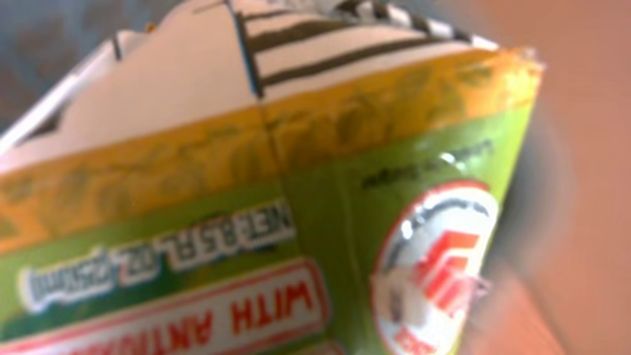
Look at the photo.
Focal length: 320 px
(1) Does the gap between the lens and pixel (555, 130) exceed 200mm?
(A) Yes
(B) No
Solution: A
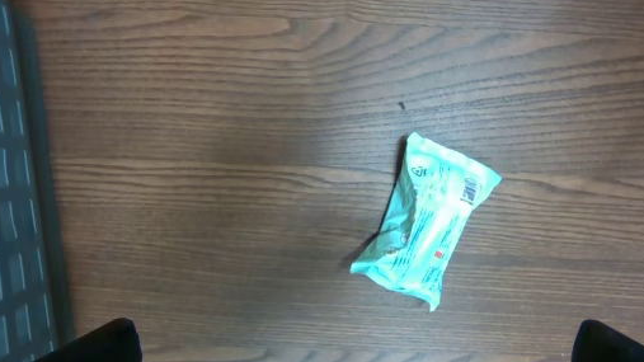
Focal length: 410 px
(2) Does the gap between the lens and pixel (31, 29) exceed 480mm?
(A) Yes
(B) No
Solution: B
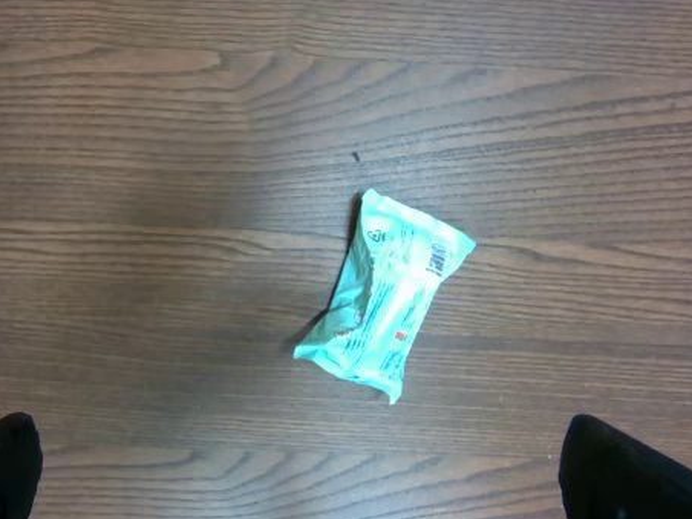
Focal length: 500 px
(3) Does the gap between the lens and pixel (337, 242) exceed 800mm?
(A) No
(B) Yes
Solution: A
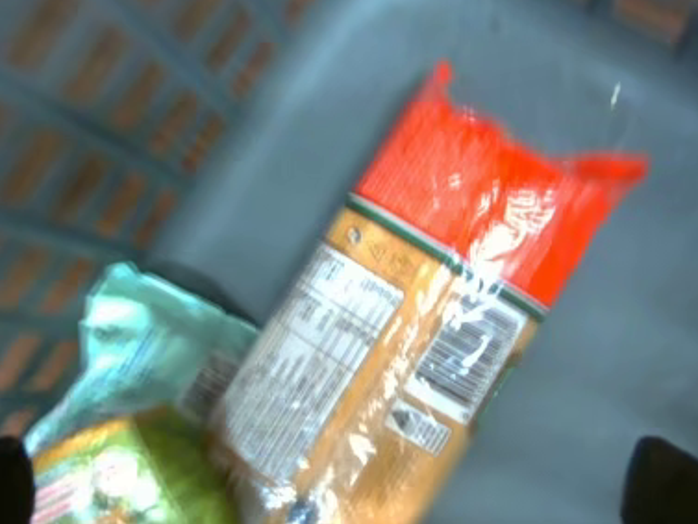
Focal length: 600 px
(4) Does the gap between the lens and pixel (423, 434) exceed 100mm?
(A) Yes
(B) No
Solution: A
